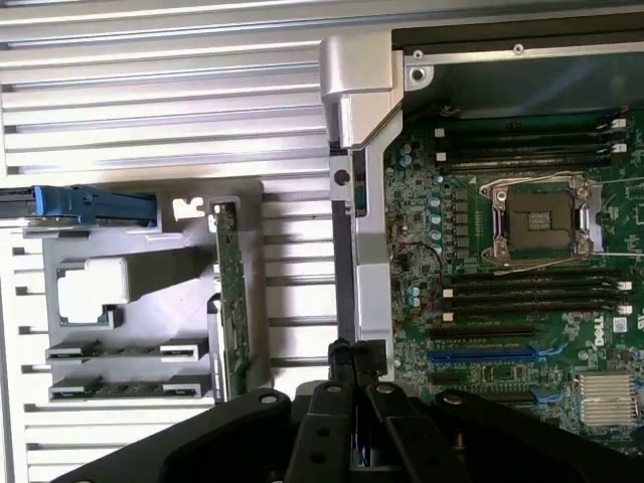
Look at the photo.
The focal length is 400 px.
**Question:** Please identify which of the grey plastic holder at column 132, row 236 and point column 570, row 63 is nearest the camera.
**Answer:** point column 570, row 63

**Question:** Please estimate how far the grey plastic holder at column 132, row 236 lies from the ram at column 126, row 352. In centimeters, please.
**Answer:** 10.9 centimeters

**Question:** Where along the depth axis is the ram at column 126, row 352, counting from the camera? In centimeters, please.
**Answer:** 36.8 centimeters

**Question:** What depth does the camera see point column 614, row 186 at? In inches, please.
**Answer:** 13.3 inches

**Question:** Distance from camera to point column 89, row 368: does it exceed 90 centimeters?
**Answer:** no

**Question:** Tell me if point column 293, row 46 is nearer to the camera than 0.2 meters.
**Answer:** no

